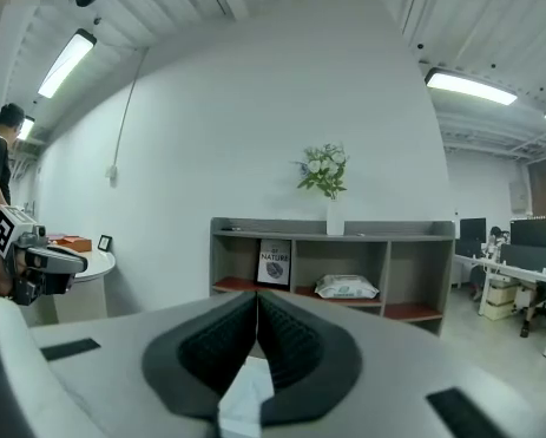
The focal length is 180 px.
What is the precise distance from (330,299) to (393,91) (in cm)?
93.2

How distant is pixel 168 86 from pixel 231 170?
0.863 m

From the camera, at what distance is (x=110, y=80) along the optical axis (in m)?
1.114

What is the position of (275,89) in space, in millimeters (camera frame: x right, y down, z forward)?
(23, -638, 750)

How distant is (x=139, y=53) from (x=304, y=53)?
166.8cm

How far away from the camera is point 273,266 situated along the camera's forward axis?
71.2 centimetres

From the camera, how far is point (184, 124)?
861 mm

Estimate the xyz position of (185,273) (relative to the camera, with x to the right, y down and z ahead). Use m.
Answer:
(-0.439, 0.286, 0.839)

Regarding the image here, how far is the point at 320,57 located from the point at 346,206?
0.775 metres

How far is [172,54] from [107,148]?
927 millimetres

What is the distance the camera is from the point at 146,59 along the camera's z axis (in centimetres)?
98.9

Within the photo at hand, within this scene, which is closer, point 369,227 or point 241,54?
point 369,227

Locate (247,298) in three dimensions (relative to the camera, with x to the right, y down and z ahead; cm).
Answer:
(-1.5, 4.7, 10.3)

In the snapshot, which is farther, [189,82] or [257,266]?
[189,82]

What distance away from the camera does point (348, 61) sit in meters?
0.674

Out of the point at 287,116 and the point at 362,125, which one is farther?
the point at 287,116

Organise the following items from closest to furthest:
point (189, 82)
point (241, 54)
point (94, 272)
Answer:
point (94, 272)
point (241, 54)
point (189, 82)

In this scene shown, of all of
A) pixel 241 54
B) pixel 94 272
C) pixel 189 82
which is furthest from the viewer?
pixel 189 82

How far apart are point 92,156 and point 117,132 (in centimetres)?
42.9

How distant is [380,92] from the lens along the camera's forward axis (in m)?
0.649

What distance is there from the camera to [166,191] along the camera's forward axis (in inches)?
34.37

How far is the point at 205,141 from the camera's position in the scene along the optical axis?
0.826 m

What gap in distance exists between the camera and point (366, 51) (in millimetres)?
652
